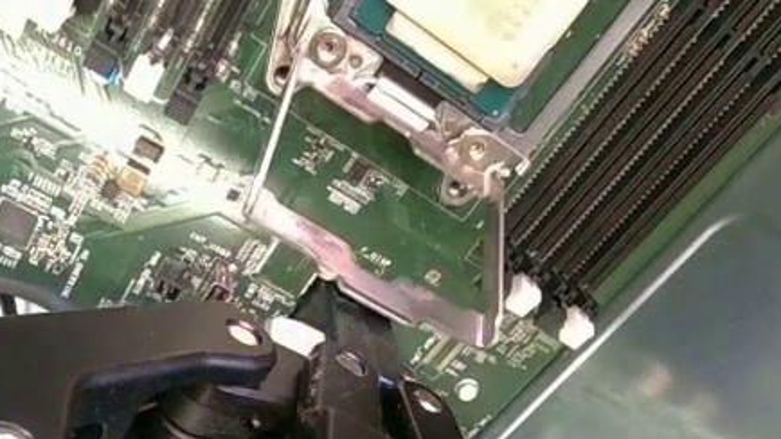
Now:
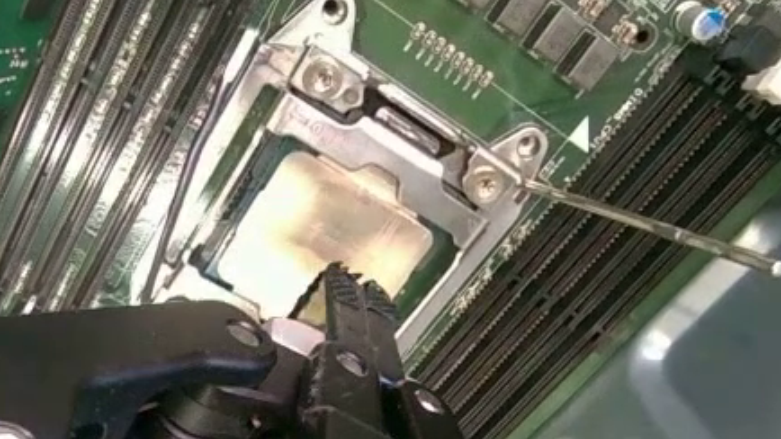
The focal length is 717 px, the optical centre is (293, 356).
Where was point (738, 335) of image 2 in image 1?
out of view
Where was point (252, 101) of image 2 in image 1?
out of view
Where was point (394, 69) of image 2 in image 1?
out of view
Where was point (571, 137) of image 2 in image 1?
out of view
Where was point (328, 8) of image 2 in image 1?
out of view
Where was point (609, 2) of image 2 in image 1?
out of view
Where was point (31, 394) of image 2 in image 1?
on the gripper
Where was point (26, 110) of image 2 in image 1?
out of view
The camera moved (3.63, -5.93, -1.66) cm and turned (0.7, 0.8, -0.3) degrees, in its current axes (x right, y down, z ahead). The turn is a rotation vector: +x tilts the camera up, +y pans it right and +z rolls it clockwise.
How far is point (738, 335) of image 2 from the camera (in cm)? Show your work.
Same point in image 1: out of view, so can't triangulate
Depth by eye ≈ 17.7 cm
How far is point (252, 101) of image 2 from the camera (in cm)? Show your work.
Same point in image 1: out of view, so can't triangulate
Depth by eye ≈ 16.2 cm
